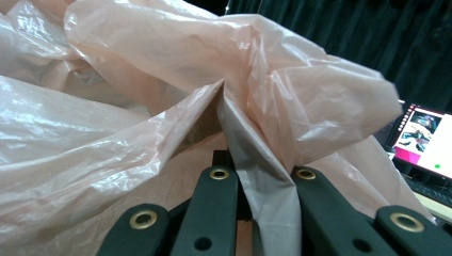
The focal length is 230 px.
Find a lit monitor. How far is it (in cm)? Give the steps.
Location: (423, 139)
Endpoints: (420, 166), (437, 112)
Size in pixels = √((437 − 420)² + (166 − 112)²) = 57 px
Physical size ≈ 32.7 cm
Depth = focal length × physical size / size in pixels = 230 × 32.7 / 57 = 131.9 cm
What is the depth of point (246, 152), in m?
0.081
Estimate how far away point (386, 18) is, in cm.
168.9
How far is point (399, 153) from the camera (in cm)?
142.6
